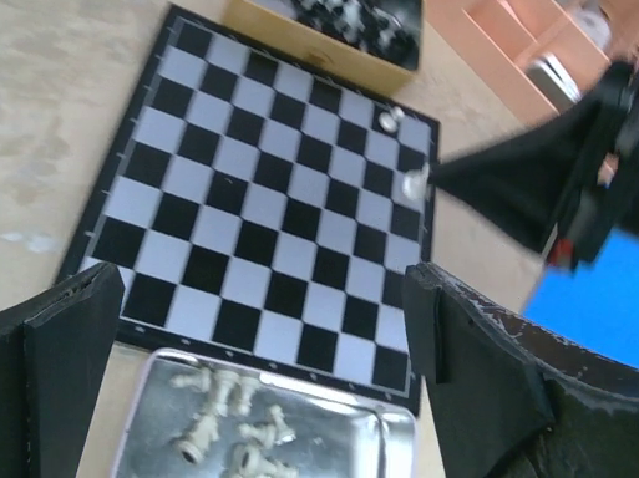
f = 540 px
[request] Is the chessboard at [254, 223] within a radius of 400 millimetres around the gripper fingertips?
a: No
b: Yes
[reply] b
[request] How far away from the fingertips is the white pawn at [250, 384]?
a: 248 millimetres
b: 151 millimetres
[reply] a
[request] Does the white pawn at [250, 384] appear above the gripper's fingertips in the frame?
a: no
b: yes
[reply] a
